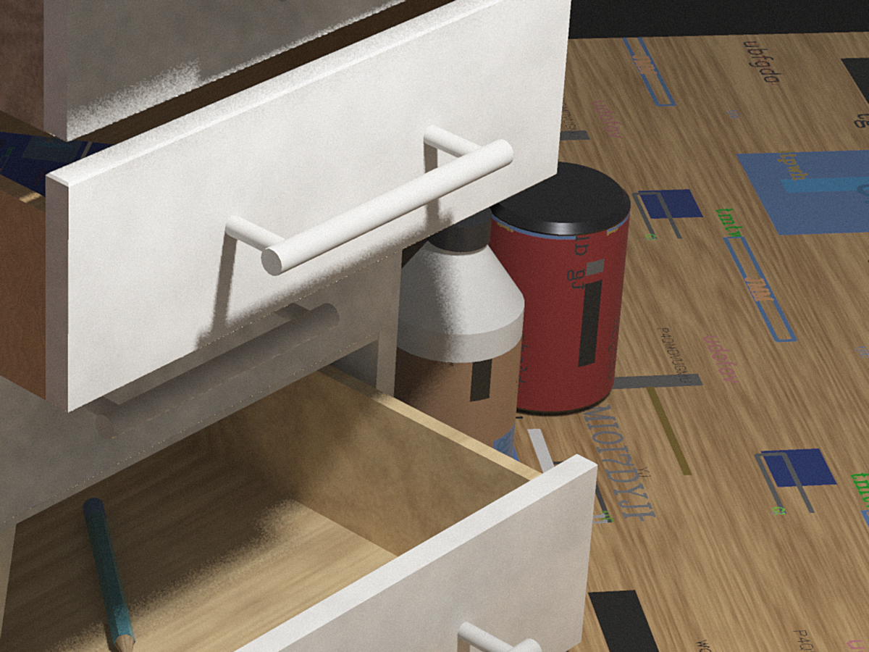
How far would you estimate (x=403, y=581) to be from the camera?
1428 mm

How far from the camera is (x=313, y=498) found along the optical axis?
1633 millimetres

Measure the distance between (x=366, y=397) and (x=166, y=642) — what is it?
146 mm

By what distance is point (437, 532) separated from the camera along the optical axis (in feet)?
5.191

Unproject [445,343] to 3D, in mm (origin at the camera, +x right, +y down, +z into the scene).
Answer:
(5, 8, 1610)

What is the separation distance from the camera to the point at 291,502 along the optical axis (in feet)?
5.386

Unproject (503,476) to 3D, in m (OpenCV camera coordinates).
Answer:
(0.031, 0.066, 1.539)

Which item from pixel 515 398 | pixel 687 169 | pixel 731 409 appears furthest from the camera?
pixel 687 169

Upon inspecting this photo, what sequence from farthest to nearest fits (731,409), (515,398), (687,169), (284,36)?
(687,169) → (731,409) → (515,398) → (284,36)

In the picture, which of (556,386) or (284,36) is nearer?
(284,36)

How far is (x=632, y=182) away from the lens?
1980mm

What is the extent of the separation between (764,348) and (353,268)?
48.9 cm

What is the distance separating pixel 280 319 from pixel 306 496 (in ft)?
0.506

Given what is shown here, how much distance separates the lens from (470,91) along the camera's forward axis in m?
1.397

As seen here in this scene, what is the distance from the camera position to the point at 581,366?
1.739m

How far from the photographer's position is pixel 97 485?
64.76 inches

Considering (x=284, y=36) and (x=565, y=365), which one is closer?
(x=284, y=36)

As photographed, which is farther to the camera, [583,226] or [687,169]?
[687,169]

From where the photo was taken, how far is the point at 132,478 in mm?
1652

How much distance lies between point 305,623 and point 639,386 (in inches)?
16.88

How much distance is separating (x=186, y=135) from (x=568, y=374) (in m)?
0.501

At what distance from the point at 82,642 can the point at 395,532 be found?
0.159 metres

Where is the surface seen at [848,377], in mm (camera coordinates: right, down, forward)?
(214, 26, 1803)
